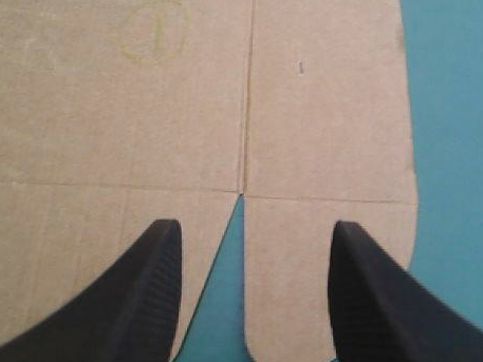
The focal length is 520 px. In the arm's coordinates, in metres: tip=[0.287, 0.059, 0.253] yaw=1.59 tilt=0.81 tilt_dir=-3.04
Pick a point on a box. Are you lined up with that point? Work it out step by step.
Box: at (228, 49)
Going straight down, the gripper lands at: (275, 320)
Error right in the image ≈ -0.031 m
Error up in the image ≈ 0.168 m
Image right, in the arm's axes = (cos(yaw), sin(yaw)) = (cos(1.59), sin(1.59)) = (-0.019, 1.000)
Image up, in the arm's axes = (-sin(yaw), cos(yaw)) = (-1.000, -0.019)
Move = error right × image right + error up × image up = -0.031 × (-0.019, 1.000) + 0.168 × (-1.000, -0.019) = (-0.167, -0.034) m
New position = tip + move = (0.287, 0.059) + (-0.167, -0.034) = (0.120, 0.025) m
Length of the move = √((-0.167)² + (-0.034)²) = 0.170 m
Lined up (within 0.02 m)? 0.170 ≥ 0.02, so no
